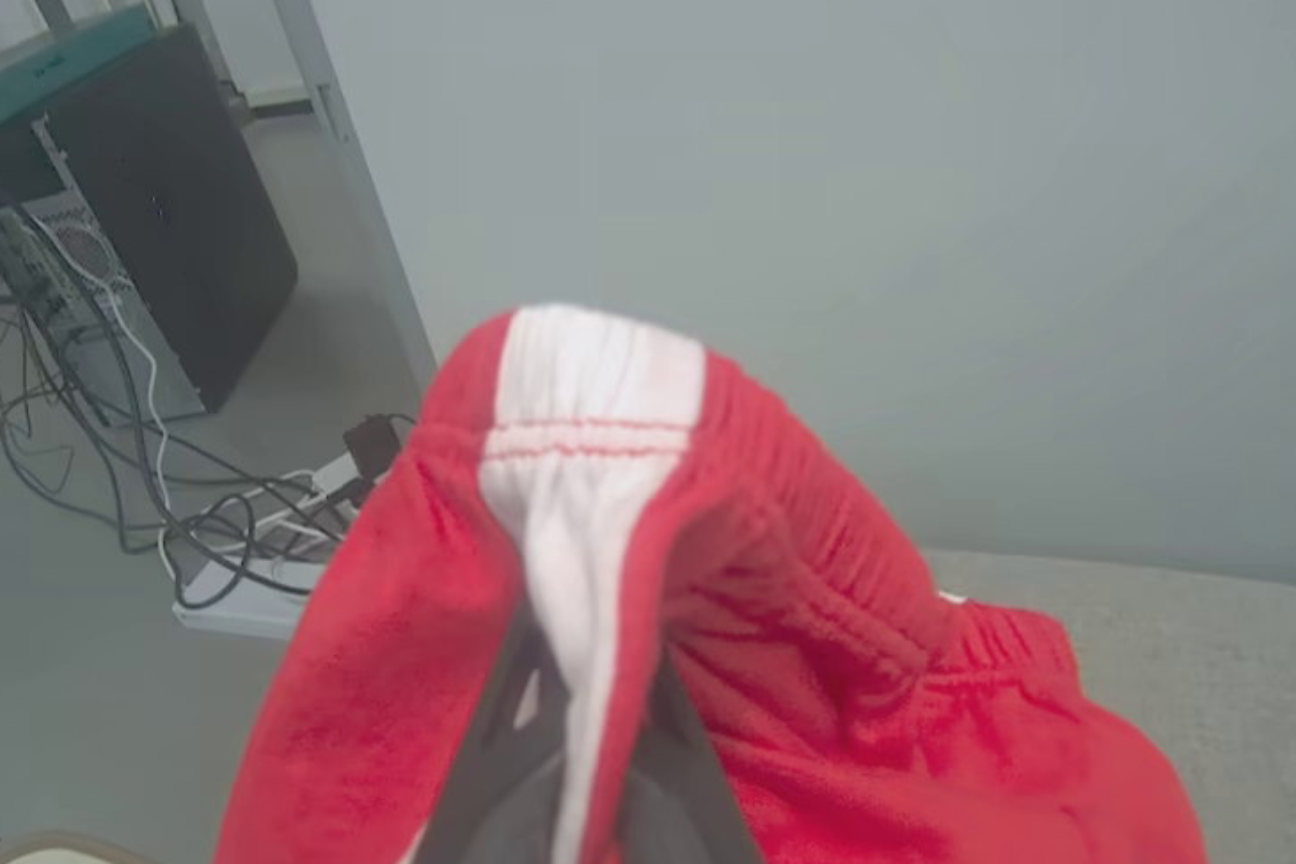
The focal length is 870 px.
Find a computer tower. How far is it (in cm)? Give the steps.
Pixel: (121, 160)
Opposite edges: (60, 92), (228, 392)
Size in pixels = √((228 − 60)² + (392 − 92)²) = 344 px
Physical size ≈ 45.1 cm
Distance from the camera = focal length × physical size ÷ size in pixels = 870 × 45.1 ÷ 344 = 114.1 cm
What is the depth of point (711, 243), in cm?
53.8
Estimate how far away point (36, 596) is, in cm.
105.8
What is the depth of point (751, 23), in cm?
44.7
